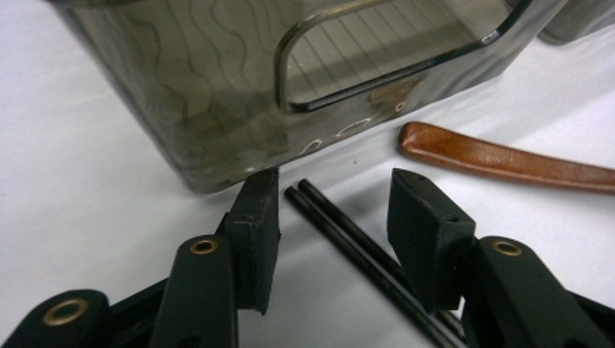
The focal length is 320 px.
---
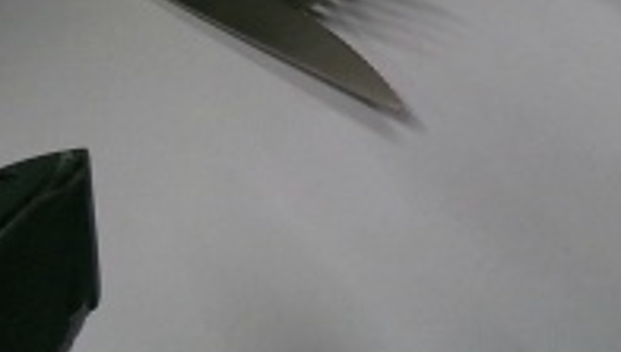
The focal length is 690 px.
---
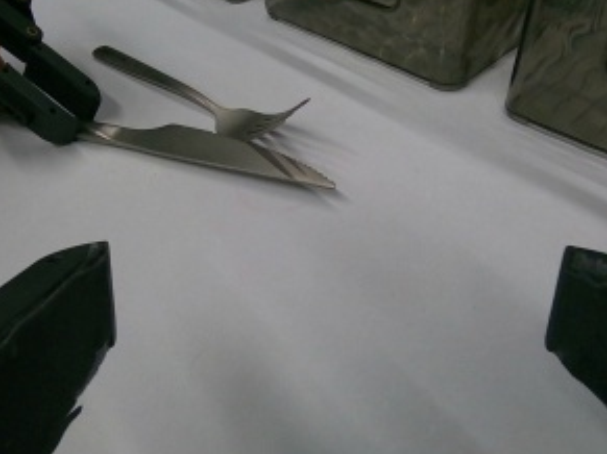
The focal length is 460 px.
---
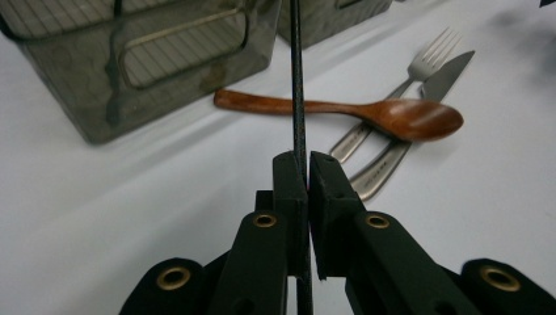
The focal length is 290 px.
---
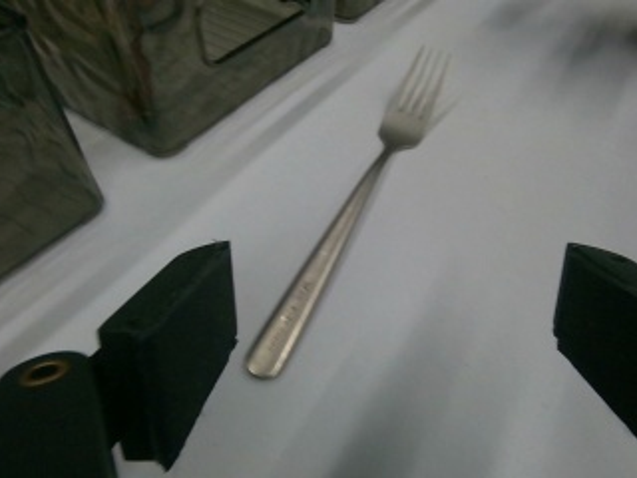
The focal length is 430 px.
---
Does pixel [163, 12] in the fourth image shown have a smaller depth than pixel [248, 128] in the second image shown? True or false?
True.

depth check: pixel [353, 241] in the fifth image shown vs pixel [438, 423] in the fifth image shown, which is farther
Pixel [353, 241] in the fifth image shown.

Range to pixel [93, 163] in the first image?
0.119 meters.

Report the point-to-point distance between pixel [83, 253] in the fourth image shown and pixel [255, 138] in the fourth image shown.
0.121 meters.

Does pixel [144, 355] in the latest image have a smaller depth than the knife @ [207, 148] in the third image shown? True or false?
True.

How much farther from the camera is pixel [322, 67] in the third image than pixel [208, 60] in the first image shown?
0.181 meters.

